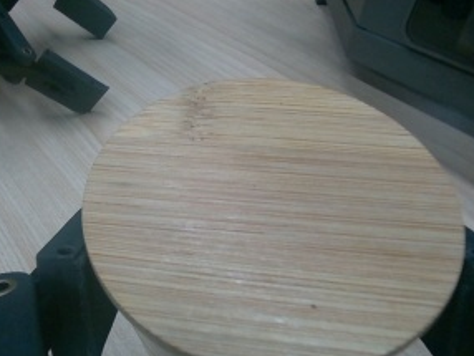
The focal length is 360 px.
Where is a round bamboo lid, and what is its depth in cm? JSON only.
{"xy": [274, 224], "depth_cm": 7.1}
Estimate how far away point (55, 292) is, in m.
0.074
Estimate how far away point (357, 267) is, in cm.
6.5
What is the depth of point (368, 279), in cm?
6.4
